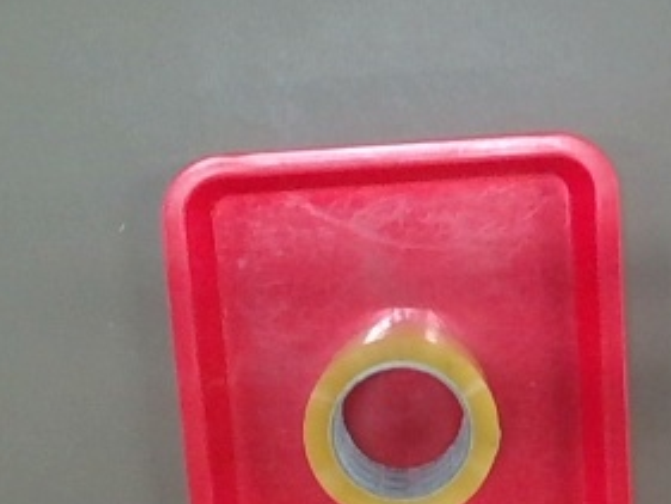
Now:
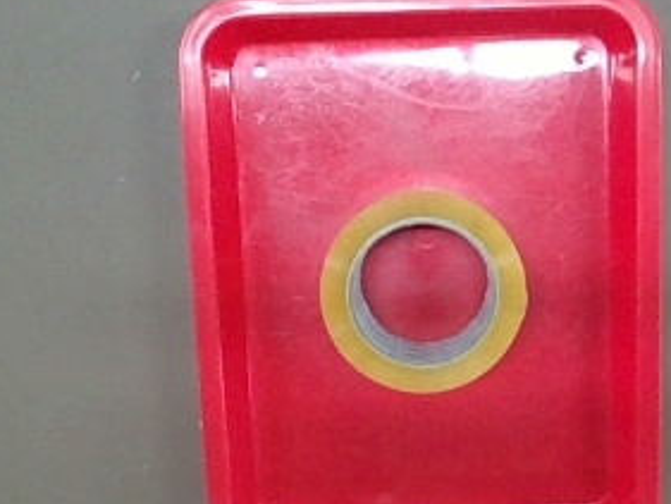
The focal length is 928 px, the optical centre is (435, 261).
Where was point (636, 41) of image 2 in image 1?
[594, 184]
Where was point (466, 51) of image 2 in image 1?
[435, 196]
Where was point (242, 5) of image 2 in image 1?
[221, 163]
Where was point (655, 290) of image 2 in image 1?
[623, 415]
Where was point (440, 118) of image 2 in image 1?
[413, 258]
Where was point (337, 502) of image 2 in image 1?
out of view
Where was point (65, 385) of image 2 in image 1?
out of view
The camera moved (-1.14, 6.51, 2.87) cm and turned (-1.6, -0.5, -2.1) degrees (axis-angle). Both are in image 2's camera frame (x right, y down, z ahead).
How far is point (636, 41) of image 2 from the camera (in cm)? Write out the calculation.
Same point in image 1: (594, 184)
Lens distortion: small
Corrected for the turn = (594, 184) rotated by (1.6, 0.5, 2.1) degrees = (606, 164)
Disparity in y = 164 - 41 = 123 px
Pixels from centre = 164 - 261 = -97 px
Depth = (focal length * move down - pixels from centre * move ahead) / disparity = (928 * 6.51 - (-97) * 2.87) / 123 = (6041.28 - (-278.39)) / 123 = 6319.67 / 123 = 51.4 cm
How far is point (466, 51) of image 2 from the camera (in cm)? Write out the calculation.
Same point in image 1: (435, 196)
Lens distortion: small
Corrected for the turn = (435, 196) rotated by (1.6, 0.5, 2.1) degrees = (446, 170)
Disparity in y = 170 - 51 = 119 px
Pixels from centre = 170 - 261 = -91 px
Depth = (focal length * move down - pixels from centre * move ahead) / disparity = (928 * 6.51 - (-91) * 2.87) / 119 = (6041.28 - (-261.17)) / 119 = 6302.45 / 119 = 53.0 cm
